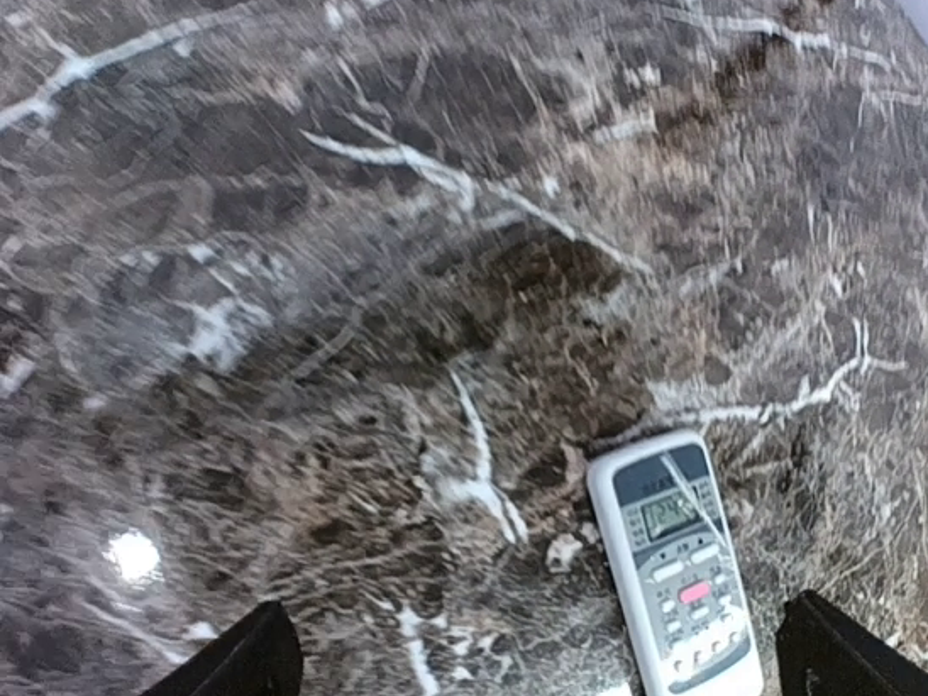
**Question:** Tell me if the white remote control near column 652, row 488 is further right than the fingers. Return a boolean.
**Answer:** true

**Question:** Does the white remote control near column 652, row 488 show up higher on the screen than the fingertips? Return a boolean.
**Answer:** true

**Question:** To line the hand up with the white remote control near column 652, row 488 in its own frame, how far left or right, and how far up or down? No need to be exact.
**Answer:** right 5 cm; down 6 cm

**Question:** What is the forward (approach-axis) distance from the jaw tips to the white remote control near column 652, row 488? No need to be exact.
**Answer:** 11 cm

